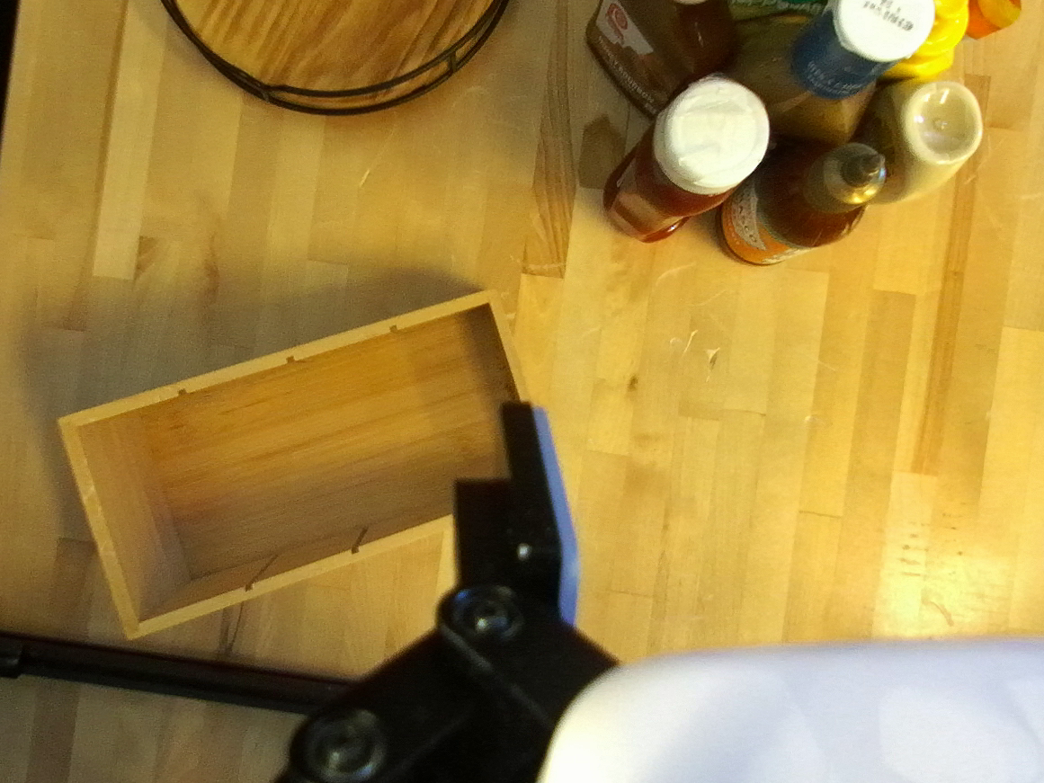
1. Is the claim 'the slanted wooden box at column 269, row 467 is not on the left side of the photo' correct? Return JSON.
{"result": "no"}
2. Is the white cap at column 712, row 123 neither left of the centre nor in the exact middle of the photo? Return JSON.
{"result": "yes"}
